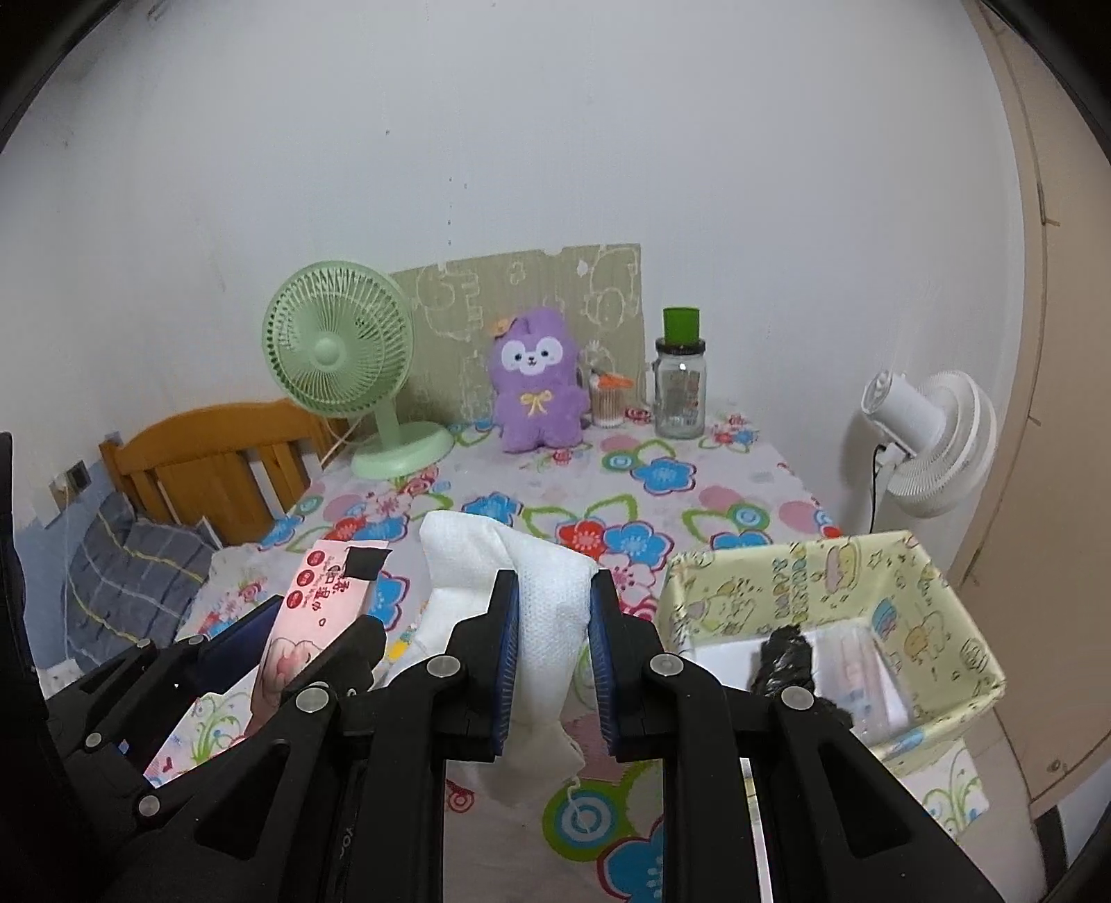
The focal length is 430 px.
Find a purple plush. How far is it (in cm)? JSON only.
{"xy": [535, 390], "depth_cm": 60.5}
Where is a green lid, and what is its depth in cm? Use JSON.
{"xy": [682, 326], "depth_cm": 54.4}
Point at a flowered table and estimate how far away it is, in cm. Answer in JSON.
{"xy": [667, 515], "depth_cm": 46.2}
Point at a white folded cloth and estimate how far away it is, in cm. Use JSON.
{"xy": [555, 614], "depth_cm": 11.8}
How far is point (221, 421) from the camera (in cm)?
72.6
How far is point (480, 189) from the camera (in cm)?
56.5
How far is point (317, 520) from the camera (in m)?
0.524
